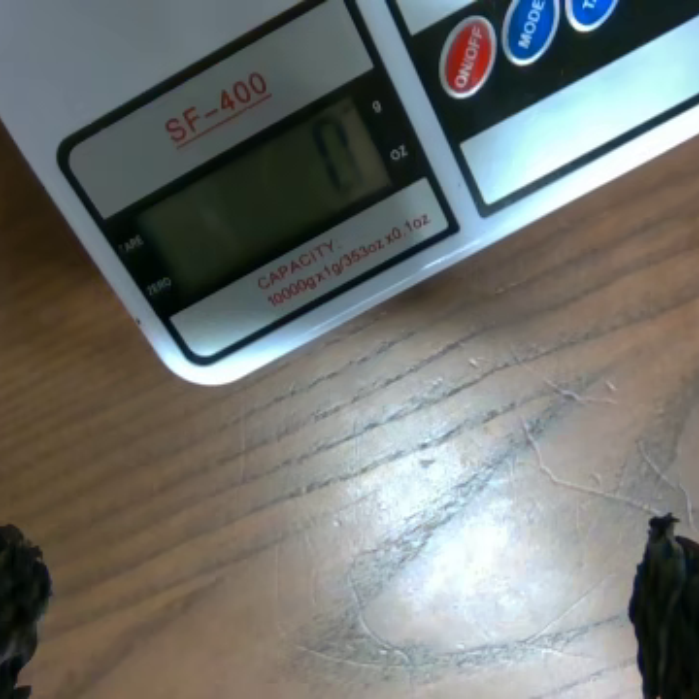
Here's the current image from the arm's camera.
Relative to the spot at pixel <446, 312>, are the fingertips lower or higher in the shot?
lower

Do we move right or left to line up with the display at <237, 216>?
left

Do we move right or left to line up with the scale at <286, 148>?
left

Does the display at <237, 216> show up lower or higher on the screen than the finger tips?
higher

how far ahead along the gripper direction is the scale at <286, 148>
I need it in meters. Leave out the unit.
0.066

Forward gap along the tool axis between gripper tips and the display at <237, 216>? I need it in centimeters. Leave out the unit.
6.4

